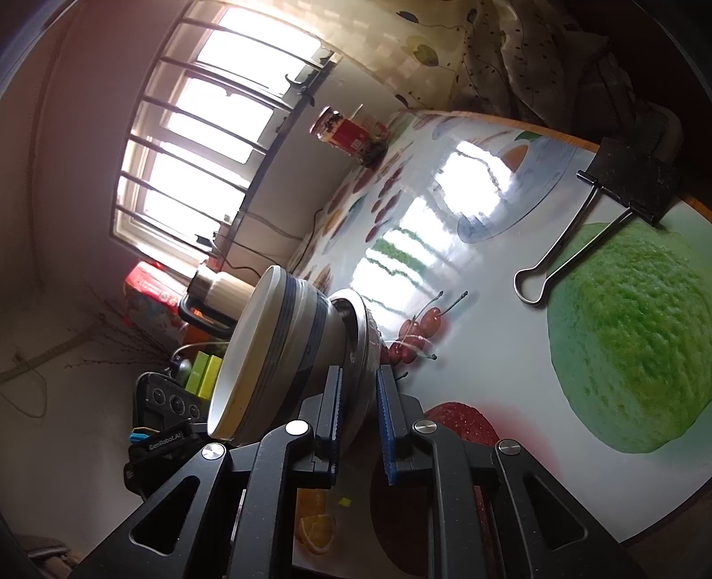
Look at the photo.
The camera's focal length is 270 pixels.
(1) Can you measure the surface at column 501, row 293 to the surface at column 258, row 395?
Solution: 11.7 cm
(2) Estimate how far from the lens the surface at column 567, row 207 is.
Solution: The camera is 9.4 cm from the surface at column 567, row 207.
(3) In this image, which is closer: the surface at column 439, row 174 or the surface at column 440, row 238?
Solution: The surface at column 440, row 238 is in front.
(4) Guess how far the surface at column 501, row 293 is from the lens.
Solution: It's roughly 11.5 cm from the lens.
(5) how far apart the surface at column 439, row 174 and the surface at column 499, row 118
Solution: ~7.9 cm
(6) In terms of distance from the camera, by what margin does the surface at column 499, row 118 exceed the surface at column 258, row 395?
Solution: Something like 6.6 cm.
